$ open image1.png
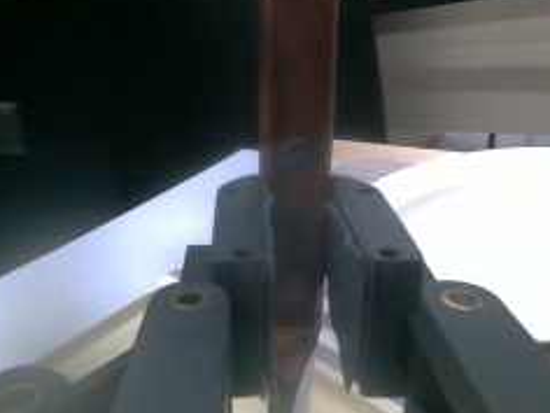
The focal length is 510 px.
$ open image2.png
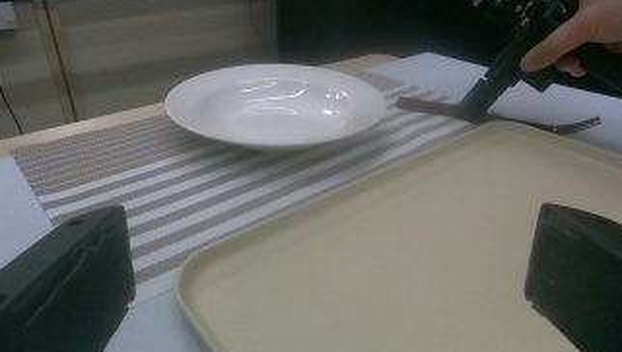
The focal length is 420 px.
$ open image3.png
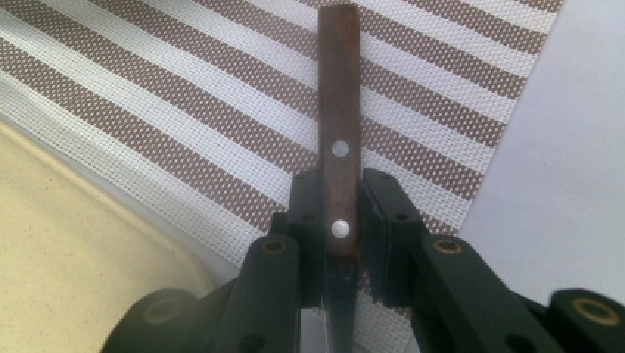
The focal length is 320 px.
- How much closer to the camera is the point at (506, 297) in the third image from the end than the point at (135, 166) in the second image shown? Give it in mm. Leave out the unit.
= 61
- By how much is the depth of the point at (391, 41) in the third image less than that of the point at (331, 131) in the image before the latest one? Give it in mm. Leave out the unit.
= 275
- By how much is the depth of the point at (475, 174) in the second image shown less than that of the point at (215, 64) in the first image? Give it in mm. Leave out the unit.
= 752
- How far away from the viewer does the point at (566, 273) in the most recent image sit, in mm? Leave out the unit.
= 104
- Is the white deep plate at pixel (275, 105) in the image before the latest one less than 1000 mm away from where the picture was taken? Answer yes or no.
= Yes
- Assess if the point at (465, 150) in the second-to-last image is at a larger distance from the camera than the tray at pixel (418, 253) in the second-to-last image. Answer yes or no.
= Yes
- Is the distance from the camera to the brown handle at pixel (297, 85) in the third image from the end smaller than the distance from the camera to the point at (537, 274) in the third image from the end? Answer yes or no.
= Yes
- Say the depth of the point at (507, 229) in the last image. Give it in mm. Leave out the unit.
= 108
